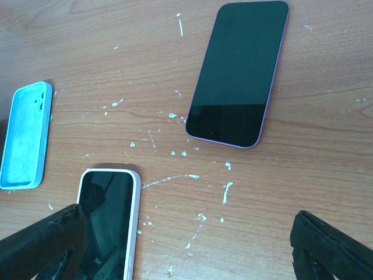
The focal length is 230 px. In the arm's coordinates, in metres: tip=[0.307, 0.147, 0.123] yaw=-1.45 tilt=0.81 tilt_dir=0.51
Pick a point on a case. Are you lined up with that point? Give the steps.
Case: pixel (23, 137)
Where the gripper would land, going straight down: (240, 206)
Gap right in the picture ≈ -0.305 m
Gap up in the picture ≈ 0.092 m
Picture right, in the arm's axes = (cos(yaw), sin(yaw)) = (cos(-1.45), sin(-1.45)) = (0.121, -0.993)
Picture up, in the arm's axes = (-sin(yaw), cos(yaw)) = (0.993, 0.121)
Move = gap right × picture right + gap up × picture up = -0.305 × (0.121, -0.993) + 0.092 × (0.993, 0.121) = (0.054, 0.314) m
Goal = tip + move = (0.307, 0.147) + (0.054, 0.314) = (0.361, 0.461) m
Distance to move = √(0.054² + 0.314²) = 0.319 m
Lined up (within 0.02 m)? 0.319 ≥ 0.02, so no
